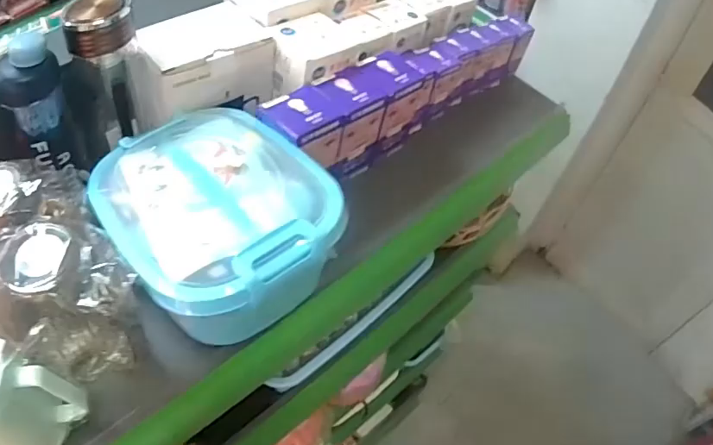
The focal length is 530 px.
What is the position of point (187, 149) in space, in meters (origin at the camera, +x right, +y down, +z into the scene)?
(-0.140, -0.062, 0.425)

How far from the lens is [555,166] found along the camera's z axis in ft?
5.421

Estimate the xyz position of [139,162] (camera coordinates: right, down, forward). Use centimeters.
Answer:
(-17.9, -5.1, 41.3)

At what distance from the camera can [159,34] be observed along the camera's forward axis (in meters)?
0.454

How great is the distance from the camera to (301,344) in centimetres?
47.8

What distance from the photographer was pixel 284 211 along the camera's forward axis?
384 millimetres

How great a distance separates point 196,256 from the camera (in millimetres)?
351

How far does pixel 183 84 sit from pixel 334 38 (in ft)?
0.514

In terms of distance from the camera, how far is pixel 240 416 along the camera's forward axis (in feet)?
1.856

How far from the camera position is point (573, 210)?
5.652ft

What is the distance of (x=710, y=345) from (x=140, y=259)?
1.777 meters

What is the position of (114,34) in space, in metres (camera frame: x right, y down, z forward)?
(-0.206, -0.164, 0.402)

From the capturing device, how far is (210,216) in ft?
1.237

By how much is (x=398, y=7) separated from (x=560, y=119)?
26.8cm

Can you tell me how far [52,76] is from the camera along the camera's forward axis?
390 mm
